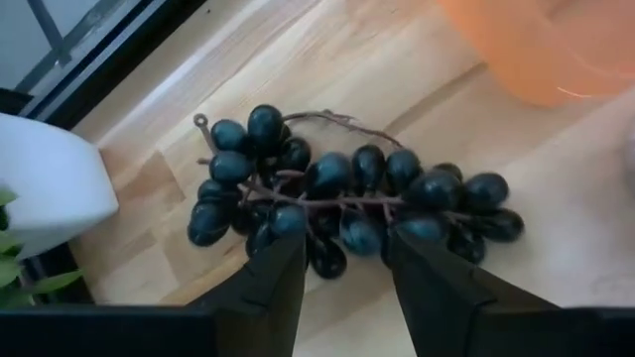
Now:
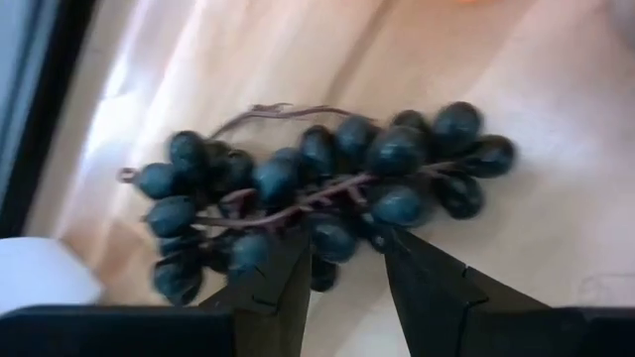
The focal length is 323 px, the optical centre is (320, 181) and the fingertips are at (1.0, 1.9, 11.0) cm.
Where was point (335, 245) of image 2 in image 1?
[363, 241]
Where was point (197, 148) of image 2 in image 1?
[276, 122]
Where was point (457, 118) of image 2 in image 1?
[489, 185]
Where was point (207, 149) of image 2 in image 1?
[282, 126]
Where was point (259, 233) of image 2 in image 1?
[298, 210]
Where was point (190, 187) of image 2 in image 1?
[252, 151]
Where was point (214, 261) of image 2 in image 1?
[242, 220]
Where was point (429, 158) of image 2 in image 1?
[456, 206]
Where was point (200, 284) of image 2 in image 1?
[225, 232]
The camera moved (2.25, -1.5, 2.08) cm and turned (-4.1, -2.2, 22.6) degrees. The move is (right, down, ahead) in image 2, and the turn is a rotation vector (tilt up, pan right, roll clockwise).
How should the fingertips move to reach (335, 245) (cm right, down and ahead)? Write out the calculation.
In image 1: (363, 241)
Lens distortion: small
With the camera's turn undone = (363, 241) rotated by (4.1, 2.2, -22.6) degrees = (390, 195)
Shift in x = 390 − 335 = 55 px
Pixels from centre = 390 − 320 = 70 px
Depth = (focal length × move right − pixels from centre × move ahead) ÷ shift = (323 × 2.25 − 70 × 2.08) ÷ 55 = (726.75 − 145.6) ÷ 55 = 581.15 ÷ 55 = 10.6 cm
Right of the camera = (x − centre x) × depth ÷ focal length = (335 − 320) × 10.6 ÷ 323 = 0.5 cm
Down from the camera = (y − centre y) × depth ÷ focal length = (245 − 181) × 10.6 ÷ 323 = 2.1 cm
Offset = (right, down, depth) − fingertips = (0.5, 2.1, 10.6) − (1.0, 1.9, 11.0) = (-0.5, 0.2, -0.4) cm
Between the fingers? yes
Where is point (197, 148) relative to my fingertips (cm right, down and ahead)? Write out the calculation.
In image 1: (276, 122)
Lens distortion: small
With the camera's turn undone = (276, 122) rotated by (4.1, 2.2, -22.6) degrees = (264, 118)
Shift in x = 264 − 197 = 67 px
Pixels from centre = 264 − 320 = -56 px
Depth = (focal length × move right − pixels from centre × move ahead) ÷ shift = (323 × 2.25 − (-56) × 2.08) ÷ 67 = (726.75 − (-116.48)) ÷ 67 = 843.23 ÷ 67 = 12.6 cm
Right of the camera = (x − centre x) × depth ÷ focal length = (197 − 320) × 12.6 ÷ 323 = -4.8 cm
Down from the camera = (y − centre y) × depth ÷ focal length = (148 − 181) × 12.6 ÷ 323 = -1.3 cm
Offset = (right, down, depth) − fingertips = (-4.8, -1.3, 12.6) − (1.0, 1.9, 11.0) = (-5.8, -3.2, 1.6) cm
Between the fingers? no
